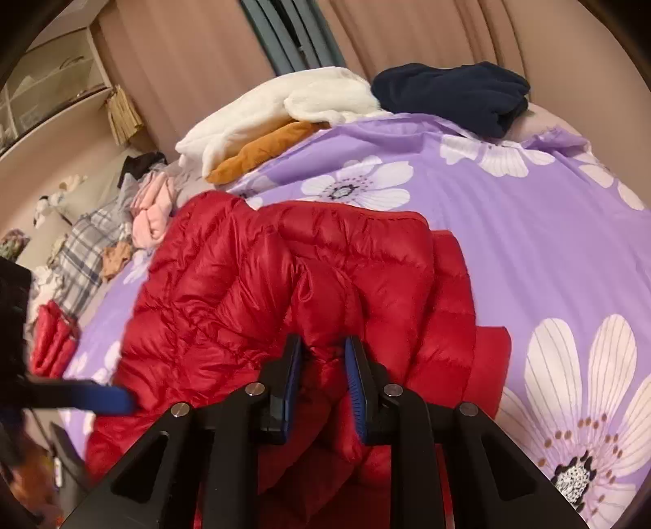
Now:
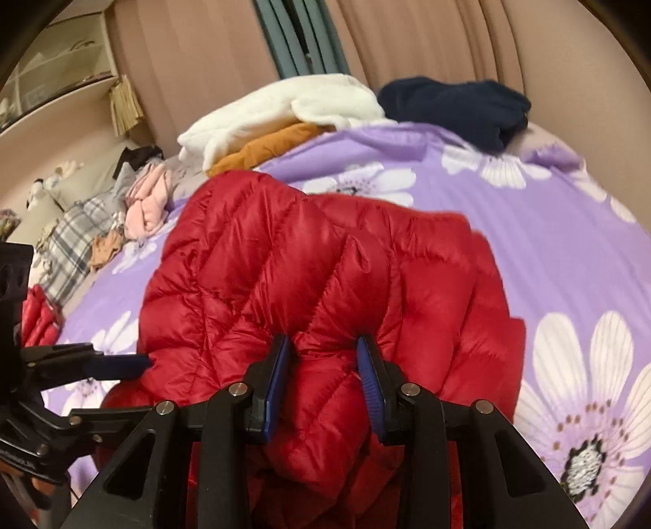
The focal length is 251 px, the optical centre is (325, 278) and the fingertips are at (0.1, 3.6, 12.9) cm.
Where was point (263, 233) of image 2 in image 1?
[230, 259]
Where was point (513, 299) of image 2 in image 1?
[507, 303]
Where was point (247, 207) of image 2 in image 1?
[219, 233]
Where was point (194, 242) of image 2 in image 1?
[173, 262]
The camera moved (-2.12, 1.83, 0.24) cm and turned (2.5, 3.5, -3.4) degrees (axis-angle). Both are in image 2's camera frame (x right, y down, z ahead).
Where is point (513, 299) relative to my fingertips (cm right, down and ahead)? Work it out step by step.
Match in image 1: (507, 303)
Lens distortion: too large to triangulate
Depth by eye ≈ 16.4 cm
Right of the camera ≈ 15.5 cm
Down from the camera ≈ 1.7 cm
From the fingertips = (right, down, depth) − fingertips = (15.5, 1.7, 16.4) − (0.1, 3.6, 12.9) = (15.4, -1.9, 3.5) cm
If I closed now, would that point be between the fingertips? no
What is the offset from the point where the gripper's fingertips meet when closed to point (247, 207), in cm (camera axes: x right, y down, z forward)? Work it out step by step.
Match in image 1: (219, 233)
Lens distortion: small
Corrected for the turn = (219, 233) rotated by (-2.5, -3.5, 3.4) degrees = (204, 236)
Disparity in x = 204 − 247 = -43 px
Pixels from centre = 204 − 325 = -121 px
Depth = (focal length × move right − pixels from centre × move ahead) ÷ disparity = (251 × (-2.12) − (-121) × 0.24) ÷ (-43) = (-532.12 − (-29.04)) ÷ (-43) = -503.08 ÷ (-43) = 11.7 cm
Right of the camera ≈ -3.9 cm
Down from the camera ≈ -3.5 cm
From the fingertips = (right, down, depth) − fingertips = (-3.9, -3.5, 11.7) − (0.1, 3.6, 12.9) = (-4.0, -7.1, -1.2) cm
If I closed now, would that point be between the fingertips? no
